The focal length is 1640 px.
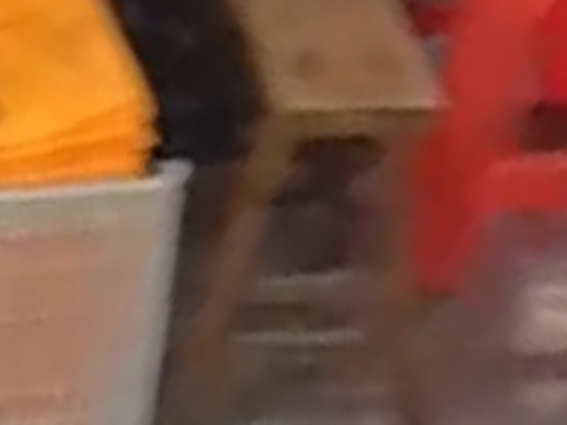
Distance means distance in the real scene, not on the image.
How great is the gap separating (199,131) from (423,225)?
0.372 metres

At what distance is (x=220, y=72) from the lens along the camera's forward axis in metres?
1.619

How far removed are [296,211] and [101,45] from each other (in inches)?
19.13

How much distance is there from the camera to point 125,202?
4.826ft

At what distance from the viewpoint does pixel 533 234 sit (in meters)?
1.908

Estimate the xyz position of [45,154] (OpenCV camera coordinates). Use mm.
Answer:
(-207, -50, 1420)

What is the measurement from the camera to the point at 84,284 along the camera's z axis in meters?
1.504

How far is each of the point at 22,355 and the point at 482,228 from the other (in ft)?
1.991

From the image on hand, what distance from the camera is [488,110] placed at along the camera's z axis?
1.825 m

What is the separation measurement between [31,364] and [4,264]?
12.4 cm

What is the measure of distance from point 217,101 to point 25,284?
28.0cm

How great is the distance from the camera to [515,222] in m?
1.894

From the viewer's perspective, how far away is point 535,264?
75.45 inches

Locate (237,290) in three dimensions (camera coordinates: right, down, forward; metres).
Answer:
(-0.046, 0.079, 1.666)

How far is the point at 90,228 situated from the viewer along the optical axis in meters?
1.472

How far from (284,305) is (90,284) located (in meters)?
0.259

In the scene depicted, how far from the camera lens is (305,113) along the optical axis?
58.45 inches

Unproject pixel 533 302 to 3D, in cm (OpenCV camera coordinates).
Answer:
(28.2, 10.2, 192.7)
